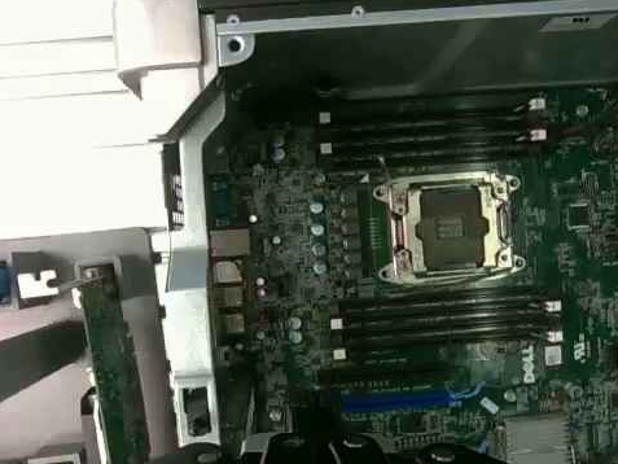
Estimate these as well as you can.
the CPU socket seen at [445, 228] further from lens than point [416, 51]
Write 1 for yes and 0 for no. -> 1
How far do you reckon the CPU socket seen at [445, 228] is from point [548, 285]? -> 85 mm
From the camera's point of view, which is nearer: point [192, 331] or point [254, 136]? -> point [192, 331]
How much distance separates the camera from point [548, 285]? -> 364 mm
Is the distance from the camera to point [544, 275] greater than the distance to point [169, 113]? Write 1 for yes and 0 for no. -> 1
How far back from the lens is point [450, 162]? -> 360 mm
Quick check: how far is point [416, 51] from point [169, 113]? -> 139 mm
